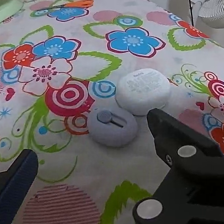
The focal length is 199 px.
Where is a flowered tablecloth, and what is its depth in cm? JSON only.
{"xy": [60, 209], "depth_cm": 12.3}
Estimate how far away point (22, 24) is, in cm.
34.1
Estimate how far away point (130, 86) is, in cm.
17.9
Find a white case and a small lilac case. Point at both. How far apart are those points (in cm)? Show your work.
White case: pixel (142, 93), depth ≈ 17.4 cm
Small lilac case: pixel (112, 127), depth ≈ 16.2 cm
Difference across the image ≈ 3.9 cm
Depth difference = 17.4 - 16.2 = 1.2 cm
Straight-line distance = sqrt(difference across the image^2 + depth difference^2) = sqrt(3.9^2 + 1.2^2) = 4.1 cm
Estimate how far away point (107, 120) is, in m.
0.165
